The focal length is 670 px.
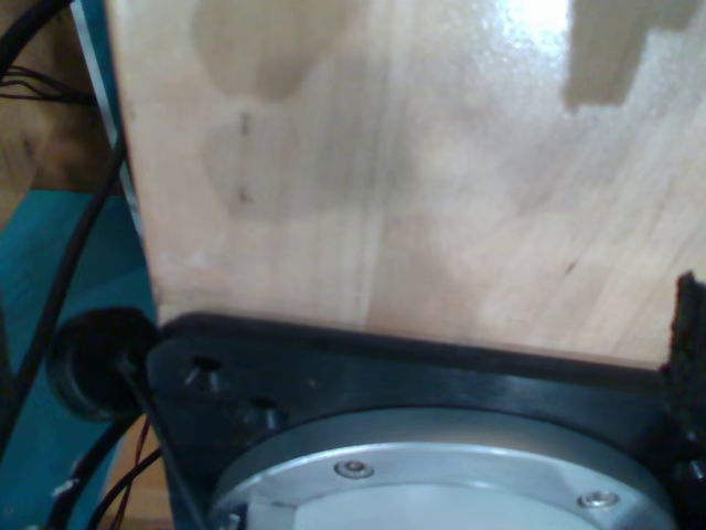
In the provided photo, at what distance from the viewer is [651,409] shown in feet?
0.428

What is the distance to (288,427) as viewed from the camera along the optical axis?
14.7cm

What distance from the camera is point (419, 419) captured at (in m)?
0.137

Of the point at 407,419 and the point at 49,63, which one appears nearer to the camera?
the point at 407,419

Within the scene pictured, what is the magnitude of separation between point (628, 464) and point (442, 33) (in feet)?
0.340

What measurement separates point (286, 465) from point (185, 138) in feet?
0.249

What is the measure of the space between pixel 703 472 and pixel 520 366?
0.052 metres

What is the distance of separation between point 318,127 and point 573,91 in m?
0.036

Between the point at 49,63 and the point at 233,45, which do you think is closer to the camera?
the point at 233,45

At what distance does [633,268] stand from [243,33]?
7.3 cm

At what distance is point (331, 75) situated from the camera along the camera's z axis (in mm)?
94

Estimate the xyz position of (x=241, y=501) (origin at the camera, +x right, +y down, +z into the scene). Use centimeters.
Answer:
(-2.5, 5.3, 15.6)

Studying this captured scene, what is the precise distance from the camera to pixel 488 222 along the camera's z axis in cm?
10.9

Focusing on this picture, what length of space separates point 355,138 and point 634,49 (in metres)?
0.039

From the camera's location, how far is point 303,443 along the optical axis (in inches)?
5.60

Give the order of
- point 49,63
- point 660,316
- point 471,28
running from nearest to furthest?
1. point 471,28
2. point 660,316
3. point 49,63

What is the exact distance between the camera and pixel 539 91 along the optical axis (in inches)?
3.66

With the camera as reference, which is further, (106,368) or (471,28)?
(106,368)

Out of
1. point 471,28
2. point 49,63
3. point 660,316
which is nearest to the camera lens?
point 471,28

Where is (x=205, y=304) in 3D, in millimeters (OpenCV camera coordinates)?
(-28, 7, 128)

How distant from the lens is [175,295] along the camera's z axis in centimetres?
12.7

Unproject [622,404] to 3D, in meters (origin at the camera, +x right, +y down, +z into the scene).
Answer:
(0.052, 0.026, 0.130)

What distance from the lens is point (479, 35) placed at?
8.8 centimetres
